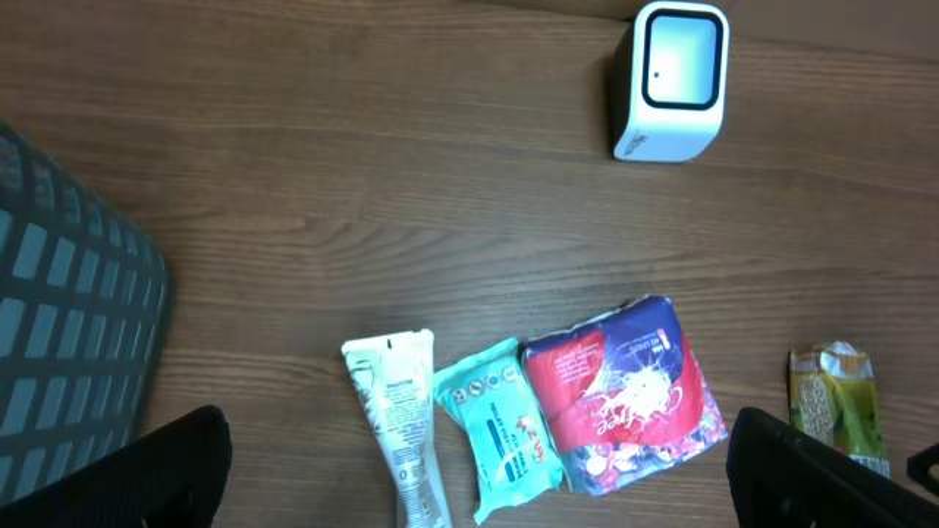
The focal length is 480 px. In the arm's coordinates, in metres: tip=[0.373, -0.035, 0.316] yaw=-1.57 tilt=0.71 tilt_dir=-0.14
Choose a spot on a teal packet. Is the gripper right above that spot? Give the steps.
Teal packet: pixel (484, 393)
Going straight down, the gripper lands at: (423, 396)
Offset right in the image ≈ 0.050 m
Offset up in the image ≈ 0.003 m
Image right, in the arm's axes = (cos(yaw), sin(yaw)) = (cos(-1.57), sin(-1.57)) = (0.001, -1.000)
Image up, in the arm's axes = (-sin(yaw), cos(yaw)) = (1.000, 0.001)
Move = offset right · image right + offset up · image up = 0.050 · (0.001, -1.000) + 0.003 · (1.000, 0.001) = (0.003, -0.050) m
Goal = tip + move = (0.373, -0.035) + (0.003, -0.050) = (0.376, -0.085) m
Distance to move = √(0.003² + (-0.050)²) = 0.050 m
Lined up (within 0.02 m)? 0.050 ≥ 0.02, so no
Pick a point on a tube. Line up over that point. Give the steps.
Tube: pixel (389, 360)
Going straight down, the gripper lands at: (423, 396)
Offset right in the image ≈ -0.027 m
Offset up in the image ≈ 0.027 m
Image right, in the arm's axes = (cos(yaw), sin(yaw)) = (cos(-1.57), sin(-1.57)) = (0.001, -1.000)
Image up, in the arm's axes = (-sin(yaw), cos(yaw)) = (1.000, 0.001)
Move = offset right · image right + offset up · image up = -0.027 · (0.001, -1.000) + 0.027 · (1.000, 0.001) = (0.027, 0.027) m
Goal = tip + move = (0.373, -0.035) + (0.027, 0.027) = (0.400, -0.008) m
Distance to move = √(0.027² + 0.027²) = 0.038 m
Already lined up (within 0.02 m)? 0.038 ≥ 0.02, so no
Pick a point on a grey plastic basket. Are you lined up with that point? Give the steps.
Grey plastic basket: pixel (85, 285)
Going straight down, the gripper lands at: (423, 396)
Offset right in the image ≈ -0.204 m
Offset up in the image ≈ 0.063 m
Image right, in the arm's axes = (cos(yaw), sin(yaw)) = (cos(-1.57), sin(-1.57)) = (0.001, -1.000)
Image up, in the arm's axes = (-sin(yaw), cos(yaw)) = (1.000, 0.001)
Move = offset right · image right + offset up · image up = -0.204 · (0.001, -1.000) + 0.063 · (1.000, 0.001) = (0.063, 0.204) m
Goal = tip + move = (0.373, -0.035) + (0.063, 0.204) = (0.436, 0.169) m
Distance to move = √(0.063² + 0.204²) = 0.214 m
Lined up (within 0.02 m)? 0.214 ≥ 0.02, so no
